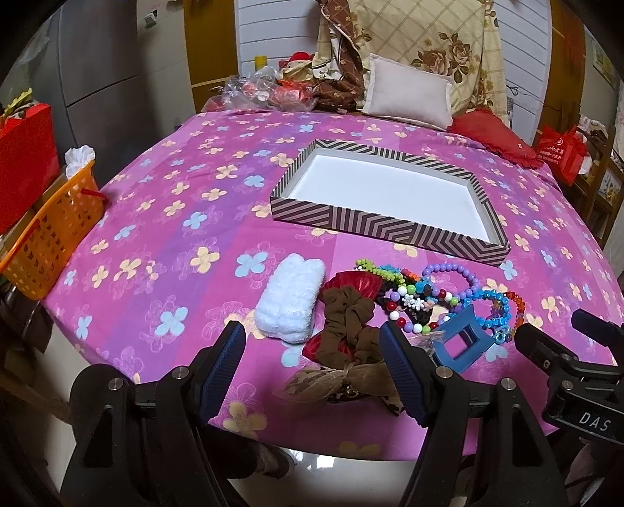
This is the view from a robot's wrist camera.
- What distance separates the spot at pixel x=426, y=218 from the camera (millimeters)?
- About 324mm from the camera.
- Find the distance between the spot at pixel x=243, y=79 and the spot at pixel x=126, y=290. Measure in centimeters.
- I'd say 96.3cm.
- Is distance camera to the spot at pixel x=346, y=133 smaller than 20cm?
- no
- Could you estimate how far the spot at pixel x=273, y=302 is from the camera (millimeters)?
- Looks like 195mm.
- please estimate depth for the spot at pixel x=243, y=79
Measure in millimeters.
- Close to 763mm.
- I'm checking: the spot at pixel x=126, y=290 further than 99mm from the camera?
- yes
